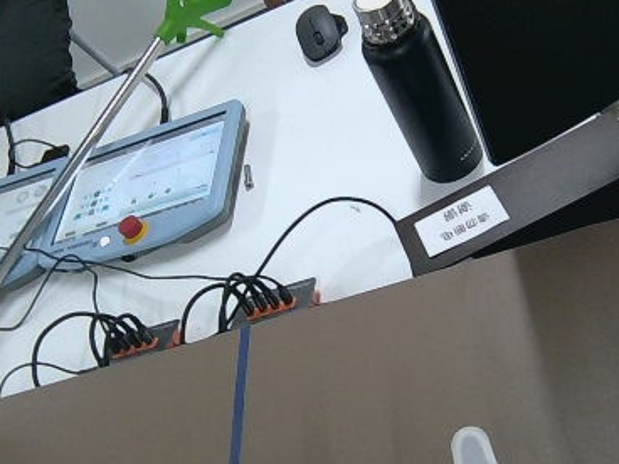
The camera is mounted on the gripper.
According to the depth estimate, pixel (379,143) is 0.943 m from the camera.
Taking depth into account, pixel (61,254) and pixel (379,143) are 0.451 m apart.
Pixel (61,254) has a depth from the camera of 1.051 m.
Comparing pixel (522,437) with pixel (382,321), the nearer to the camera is pixel (522,437).
